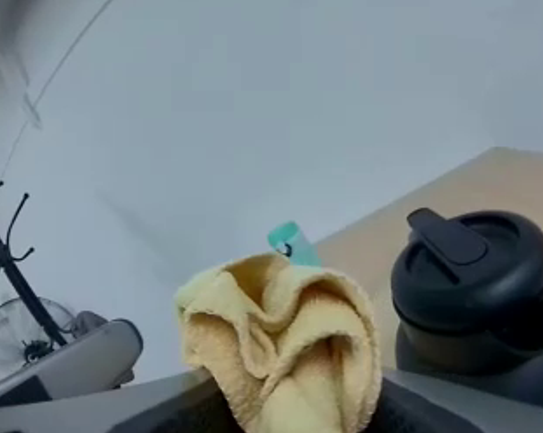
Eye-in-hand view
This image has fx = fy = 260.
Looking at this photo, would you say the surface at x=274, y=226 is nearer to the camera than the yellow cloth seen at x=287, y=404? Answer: no
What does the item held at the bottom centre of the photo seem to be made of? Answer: It seems to be made of soft towelling fabric.
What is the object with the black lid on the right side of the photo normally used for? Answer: It appears to be a lidded container, which is normally used for holding contents such as a drink.
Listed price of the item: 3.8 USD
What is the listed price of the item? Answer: The listed price of the item is 3.8 USD.
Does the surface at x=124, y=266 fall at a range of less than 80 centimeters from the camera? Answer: no
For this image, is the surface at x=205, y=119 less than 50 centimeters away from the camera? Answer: no
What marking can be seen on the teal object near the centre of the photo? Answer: A small dark marking is visible on the teal object.
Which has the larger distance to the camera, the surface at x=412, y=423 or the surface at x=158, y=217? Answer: the surface at x=158, y=217
